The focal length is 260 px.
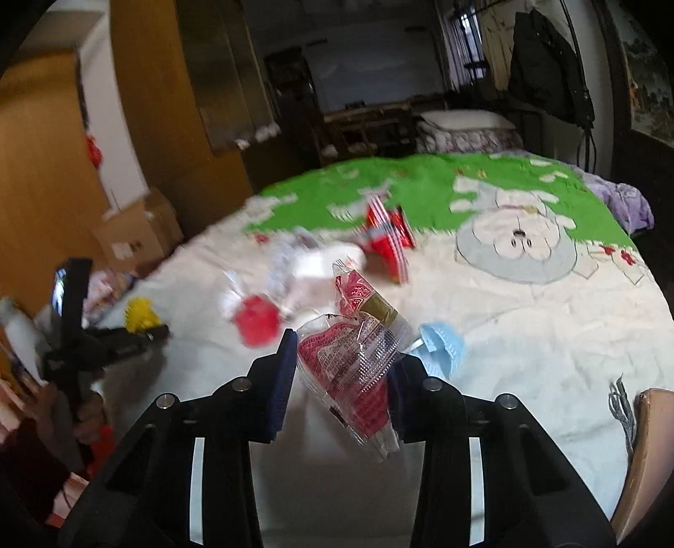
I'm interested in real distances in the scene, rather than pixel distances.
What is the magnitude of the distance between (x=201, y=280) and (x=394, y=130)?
3.226 meters

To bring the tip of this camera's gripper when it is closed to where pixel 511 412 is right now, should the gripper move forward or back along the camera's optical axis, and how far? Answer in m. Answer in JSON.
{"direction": "back", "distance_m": 0.070}

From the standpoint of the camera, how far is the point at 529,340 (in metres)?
0.161

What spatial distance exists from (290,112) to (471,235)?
3.893m

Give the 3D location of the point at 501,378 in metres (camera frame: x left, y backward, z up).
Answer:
(-0.117, -0.147, -0.079)

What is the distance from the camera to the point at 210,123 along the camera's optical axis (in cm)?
87.5

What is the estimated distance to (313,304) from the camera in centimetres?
22.4

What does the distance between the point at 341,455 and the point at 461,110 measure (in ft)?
7.352

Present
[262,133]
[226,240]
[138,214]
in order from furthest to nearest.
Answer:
[262,133] > [138,214] > [226,240]

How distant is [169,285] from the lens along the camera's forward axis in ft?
1.292

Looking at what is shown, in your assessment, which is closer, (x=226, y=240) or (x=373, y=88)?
(x=226, y=240)

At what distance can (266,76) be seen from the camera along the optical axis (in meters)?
2.965

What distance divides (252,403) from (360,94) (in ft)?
12.696

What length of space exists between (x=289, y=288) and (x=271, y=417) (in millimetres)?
179

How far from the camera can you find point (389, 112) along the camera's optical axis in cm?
206.0

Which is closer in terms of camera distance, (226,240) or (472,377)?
(472,377)

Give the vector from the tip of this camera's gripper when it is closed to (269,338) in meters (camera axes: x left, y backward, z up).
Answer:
(0.066, -0.105, -0.030)

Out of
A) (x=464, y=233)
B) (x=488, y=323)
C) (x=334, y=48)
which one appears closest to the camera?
(x=488, y=323)

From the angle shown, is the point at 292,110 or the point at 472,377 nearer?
the point at 472,377

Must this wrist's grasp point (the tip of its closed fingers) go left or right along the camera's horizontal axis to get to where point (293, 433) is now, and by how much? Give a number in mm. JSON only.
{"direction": "left", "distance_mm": 33}

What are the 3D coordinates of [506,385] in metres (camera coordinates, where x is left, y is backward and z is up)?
(-0.118, -0.141, -0.082)

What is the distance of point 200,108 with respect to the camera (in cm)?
79.3

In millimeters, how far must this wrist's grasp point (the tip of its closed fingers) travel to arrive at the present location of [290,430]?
91

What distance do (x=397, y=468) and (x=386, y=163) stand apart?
2.307ft

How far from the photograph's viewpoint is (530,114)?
1.368m

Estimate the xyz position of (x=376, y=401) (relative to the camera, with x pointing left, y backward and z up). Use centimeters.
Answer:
(-1.7, -10.4, -5.9)

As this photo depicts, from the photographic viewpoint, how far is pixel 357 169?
0.691 m
